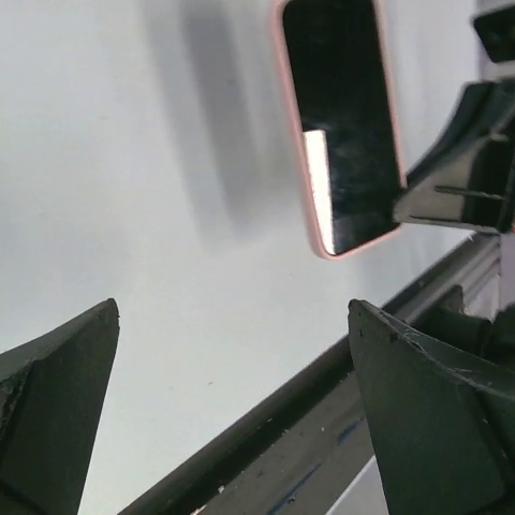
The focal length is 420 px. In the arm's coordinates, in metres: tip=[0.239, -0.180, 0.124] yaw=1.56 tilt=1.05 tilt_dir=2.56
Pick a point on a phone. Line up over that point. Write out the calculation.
Phone: pixel (332, 47)
Spot straight below the gripper: (89, 283)
Offset right in the image ≈ 0.101 m
Offset up in the image ≈ 0.129 m
Image right, in the arm's axes = (cos(yaw), sin(yaw)) = (cos(1.56), sin(1.56)) = (0.011, 1.000)
Image up, in the arm's axes = (-sin(yaw), cos(yaw)) = (-1.000, 0.011)
Move = offset right · image right + offset up · image up = 0.101 · (0.011, 1.000) + 0.129 · (-1.000, 0.011) = (-0.128, 0.102) m
New position = tip + move = (0.239, -0.180) + (-0.128, 0.102) = (0.111, -0.078) m
Length of the move = √((-0.128)² + 0.102²) = 0.164 m
Lined up before the move (within 0.02 m)? 0.164 ≥ 0.02, so no
